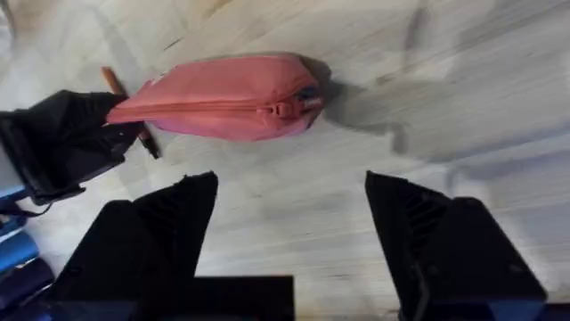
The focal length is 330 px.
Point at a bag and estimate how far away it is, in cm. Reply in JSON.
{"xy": [242, 98], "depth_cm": 27.3}
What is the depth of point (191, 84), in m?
0.30
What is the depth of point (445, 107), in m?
0.28
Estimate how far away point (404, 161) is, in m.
0.32
